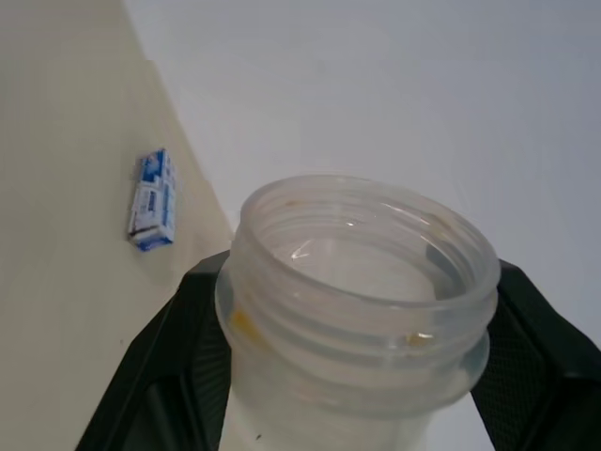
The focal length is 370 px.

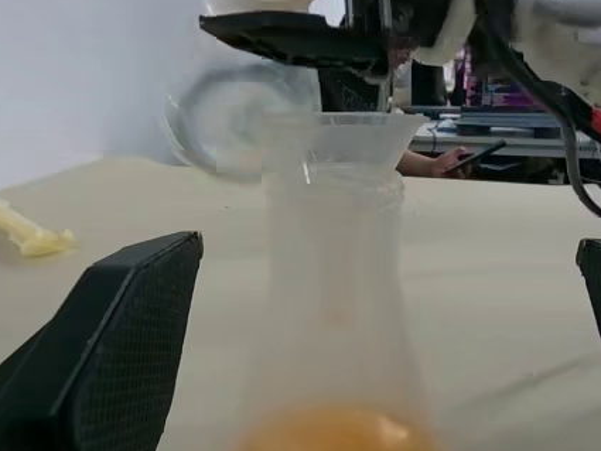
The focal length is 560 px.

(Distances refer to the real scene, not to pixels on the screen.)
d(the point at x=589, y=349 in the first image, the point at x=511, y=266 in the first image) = 2.0 centimetres
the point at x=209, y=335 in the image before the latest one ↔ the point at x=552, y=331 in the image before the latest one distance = 6.0 centimetres
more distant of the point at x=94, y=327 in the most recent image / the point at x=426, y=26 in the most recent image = The point at x=426, y=26 in the most recent image
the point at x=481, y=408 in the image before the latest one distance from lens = 7.5 centimetres
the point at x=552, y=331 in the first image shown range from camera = 6.3 centimetres
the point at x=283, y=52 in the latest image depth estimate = 24.6 centimetres
